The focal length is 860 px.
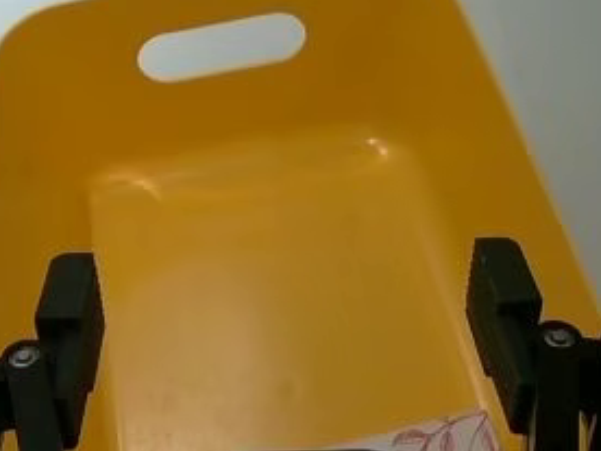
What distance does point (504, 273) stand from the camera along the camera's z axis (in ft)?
0.573

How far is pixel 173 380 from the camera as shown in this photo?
40.7 cm

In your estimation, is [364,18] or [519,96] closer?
[364,18]

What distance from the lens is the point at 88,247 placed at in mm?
440

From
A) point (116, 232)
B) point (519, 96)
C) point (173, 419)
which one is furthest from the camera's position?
point (519, 96)

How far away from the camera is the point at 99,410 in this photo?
0.394 m

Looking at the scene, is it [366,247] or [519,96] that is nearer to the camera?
[366,247]

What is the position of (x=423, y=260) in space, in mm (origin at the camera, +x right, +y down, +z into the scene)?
(62, 17, 444)

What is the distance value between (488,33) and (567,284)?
26.4 cm

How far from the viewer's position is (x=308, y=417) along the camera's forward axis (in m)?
0.400

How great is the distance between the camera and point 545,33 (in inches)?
21.06

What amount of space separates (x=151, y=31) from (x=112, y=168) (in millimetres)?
93

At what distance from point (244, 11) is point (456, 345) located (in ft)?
0.620

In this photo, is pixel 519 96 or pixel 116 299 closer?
pixel 116 299

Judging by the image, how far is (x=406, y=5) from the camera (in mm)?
410

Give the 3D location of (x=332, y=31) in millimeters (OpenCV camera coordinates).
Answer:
(15, -98, 428)

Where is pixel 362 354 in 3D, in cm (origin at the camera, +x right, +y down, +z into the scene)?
(2.9, 6.1, 41.7)

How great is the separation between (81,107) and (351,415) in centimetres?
19.9

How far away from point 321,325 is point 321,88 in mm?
127

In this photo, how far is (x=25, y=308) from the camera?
344 mm

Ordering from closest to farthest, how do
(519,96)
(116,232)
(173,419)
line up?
(173,419)
(116,232)
(519,96)

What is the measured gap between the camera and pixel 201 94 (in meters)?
0.442

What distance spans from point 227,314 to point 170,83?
12.0 centimetres
